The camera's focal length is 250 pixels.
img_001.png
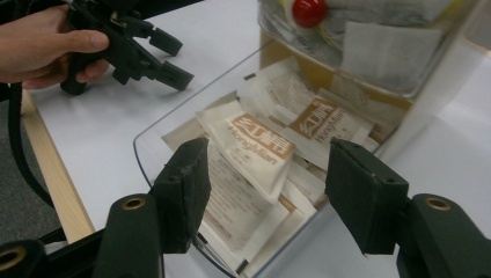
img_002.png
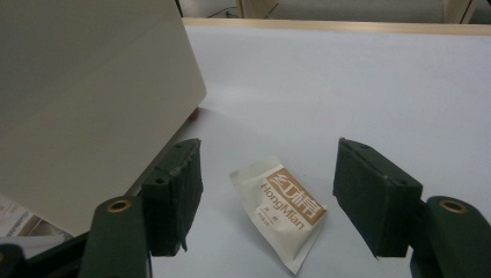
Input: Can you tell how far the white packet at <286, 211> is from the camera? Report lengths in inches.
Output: 6.3 inches
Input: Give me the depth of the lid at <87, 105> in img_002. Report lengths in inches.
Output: 5.6 inches
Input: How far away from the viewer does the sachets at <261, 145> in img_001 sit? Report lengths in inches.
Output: 6.2 inches
